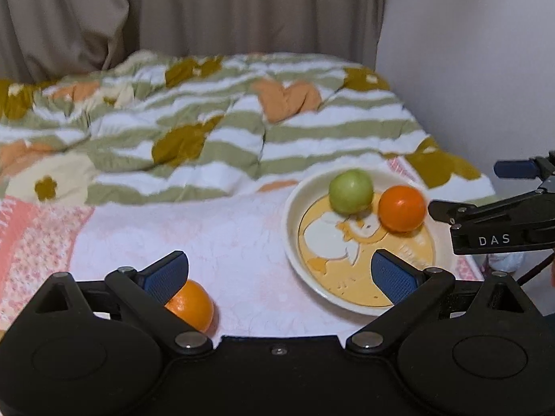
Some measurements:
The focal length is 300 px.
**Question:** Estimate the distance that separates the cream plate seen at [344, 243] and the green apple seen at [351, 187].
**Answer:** 63 millimeters

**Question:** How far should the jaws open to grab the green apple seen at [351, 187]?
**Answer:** 53 millimeters

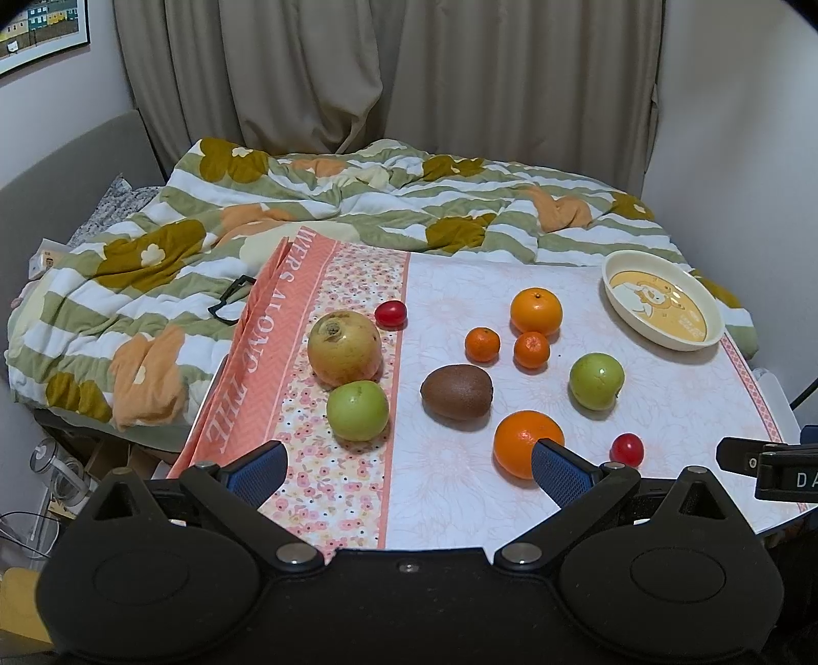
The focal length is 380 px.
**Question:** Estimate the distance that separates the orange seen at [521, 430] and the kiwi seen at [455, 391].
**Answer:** 66 millimeters

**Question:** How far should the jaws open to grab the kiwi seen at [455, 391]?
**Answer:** 63 millimeters

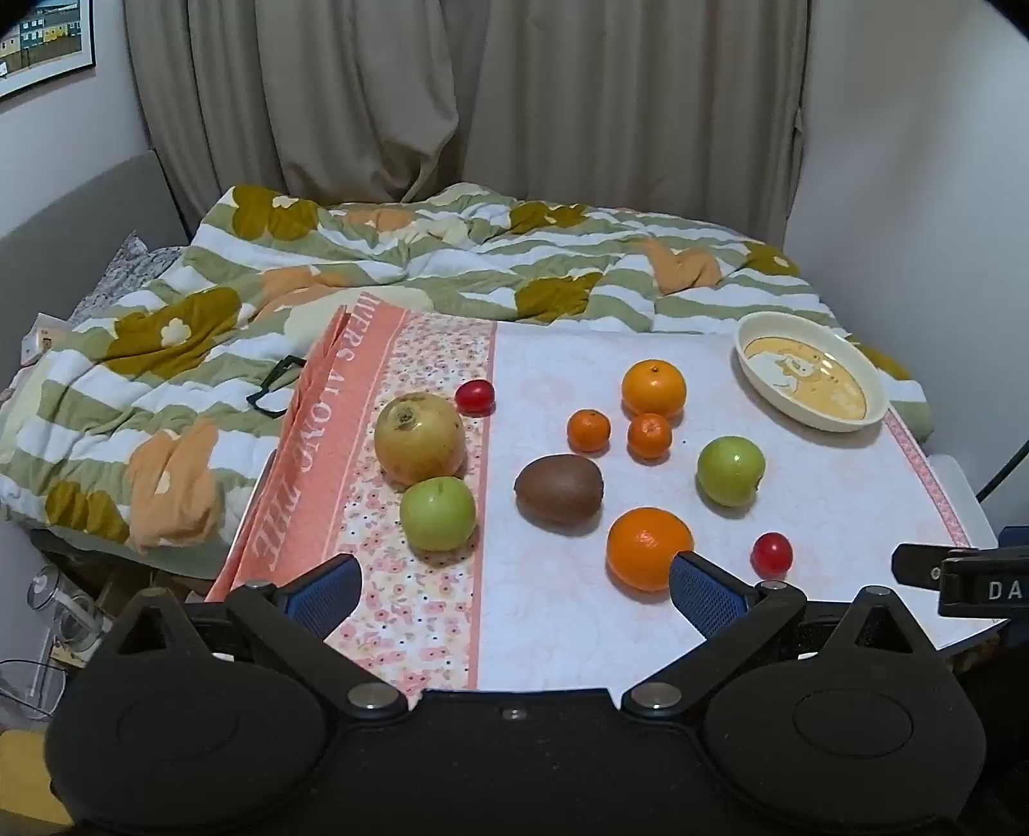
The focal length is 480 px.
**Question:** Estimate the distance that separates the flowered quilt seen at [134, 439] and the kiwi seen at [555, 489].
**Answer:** 773 millimeters

